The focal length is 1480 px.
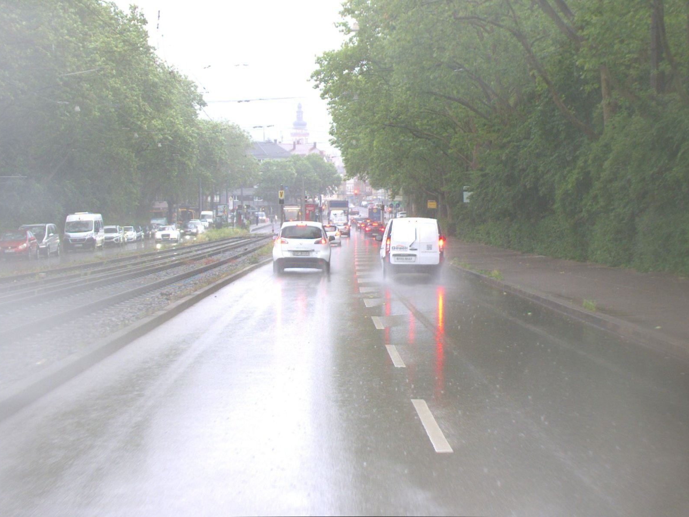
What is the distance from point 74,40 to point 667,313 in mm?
58268

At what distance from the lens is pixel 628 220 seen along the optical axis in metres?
44.5

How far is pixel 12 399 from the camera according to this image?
11676mm

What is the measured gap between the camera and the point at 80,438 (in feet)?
34.4

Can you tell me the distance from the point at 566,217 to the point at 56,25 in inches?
1181

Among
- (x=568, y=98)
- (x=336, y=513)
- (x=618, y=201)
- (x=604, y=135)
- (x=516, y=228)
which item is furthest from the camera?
(x=516, y=228)

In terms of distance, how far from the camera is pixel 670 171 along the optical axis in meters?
38.3

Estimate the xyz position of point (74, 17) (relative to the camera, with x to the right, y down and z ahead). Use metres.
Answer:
(-14.50, -12.86, 79.27)

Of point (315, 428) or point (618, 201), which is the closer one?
point (315, 428)

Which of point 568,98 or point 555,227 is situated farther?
point 555,227

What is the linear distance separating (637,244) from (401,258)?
7754 millimetres

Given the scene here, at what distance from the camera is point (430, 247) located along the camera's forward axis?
41.2 m

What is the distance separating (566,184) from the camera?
58574 mm

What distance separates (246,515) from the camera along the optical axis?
7.73m

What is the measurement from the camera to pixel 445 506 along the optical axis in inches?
310

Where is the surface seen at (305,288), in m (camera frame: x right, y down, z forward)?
(-1.19, 0.90, 45.29)

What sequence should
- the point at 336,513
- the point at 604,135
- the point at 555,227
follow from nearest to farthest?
the point at 336,513
the point at 604,135
the point at 555,227

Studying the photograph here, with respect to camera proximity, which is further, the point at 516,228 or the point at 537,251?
the point at 516,228

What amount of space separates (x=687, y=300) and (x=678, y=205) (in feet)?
51.6

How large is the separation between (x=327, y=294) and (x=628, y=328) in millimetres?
24730

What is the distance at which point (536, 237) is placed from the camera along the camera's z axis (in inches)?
2715

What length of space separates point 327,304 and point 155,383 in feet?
104

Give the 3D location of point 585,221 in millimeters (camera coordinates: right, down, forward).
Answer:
(8658, -1322, 53103)
